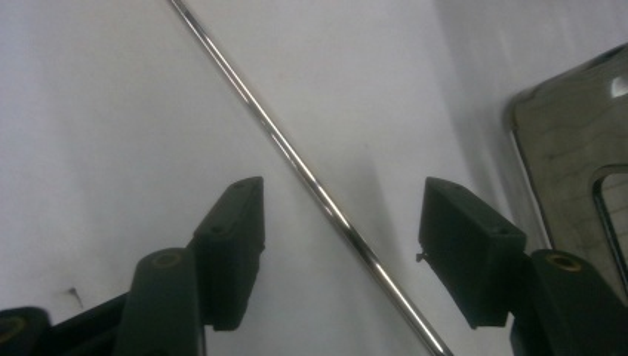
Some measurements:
Work out how far the metal chopstick at pixel <311, 184> is from the camera's viewpoint.
From the viewpoint of this photo, the metal chopstick at pixel <311, 184> is 13.5 cm away.
Is the surface at <45, 175> less than 30 cm out from the lens? Write 1 for yes and 0 for no.
1
Now find how far the metal chopstick at pixel <311, 184> is from the surface at <470, 206>.
Between the surface at <470, 206> and the metal chopstick at pixel <311, 184>, the distance is 6.8 cm.
How far away does the surface at <360, 70> sit from the point where this was shot?
The surface at <360, 70> lies at roughly 13.6 cm from the camera.
